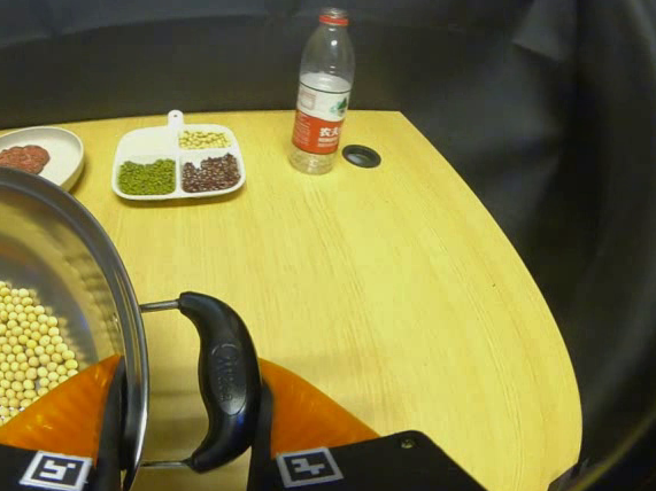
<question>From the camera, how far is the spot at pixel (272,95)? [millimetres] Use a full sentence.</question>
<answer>The spot at pixel (272,95) has a depth from the camera of 538 mm.</answer>
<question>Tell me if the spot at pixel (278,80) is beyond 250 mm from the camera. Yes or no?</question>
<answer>Yes.</answer>
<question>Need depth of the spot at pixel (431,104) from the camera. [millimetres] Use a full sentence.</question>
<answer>The spot at pixel (431,104) has a depth from the camera of 637 mm.</answer>
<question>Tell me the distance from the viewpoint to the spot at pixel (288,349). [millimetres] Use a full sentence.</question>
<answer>Measured from the camera, the spot at pixel (288,349) is 296 mm away.</answer>
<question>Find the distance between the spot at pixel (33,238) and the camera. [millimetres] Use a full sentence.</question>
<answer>The distance from the camera to the spot at pixel (33,238) comes out to 143 mm.</answer>
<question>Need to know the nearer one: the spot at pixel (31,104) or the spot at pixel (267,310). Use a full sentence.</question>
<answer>For the spot at pixel (31,104) versus the spot at pixel (267,310), closer to the camera is the spot at pixel (267,310).</answer>
